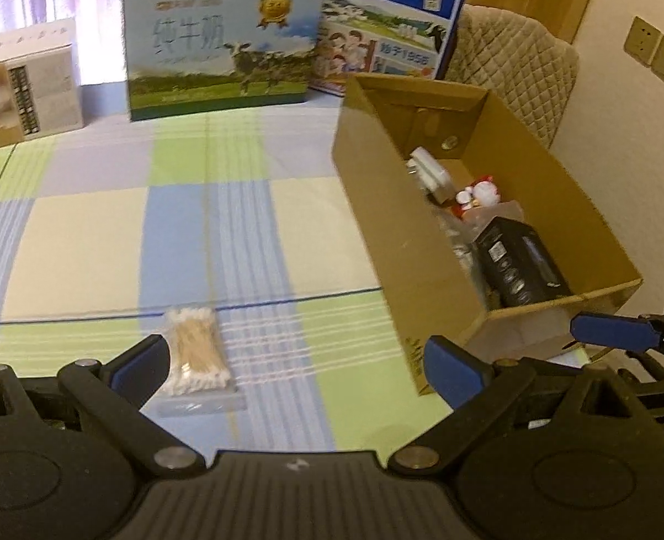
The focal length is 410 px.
The camera sees point (x=90, y=228) at a depth of 0.39 m.
The camera sees point (x=544, y=226) at a depth of 0.45 m.
Measured from the camera, point (x=29, y=176) is 0.41 m away.
Between point (x=591, y=231) and point (x=404, y=127), the nearer to the camera turns out to be point (x=591, y=231).
Weighing point (x=594, y=15) against point (x=260, y=385) for camera distance, the nearer is point (x=260, y=385).
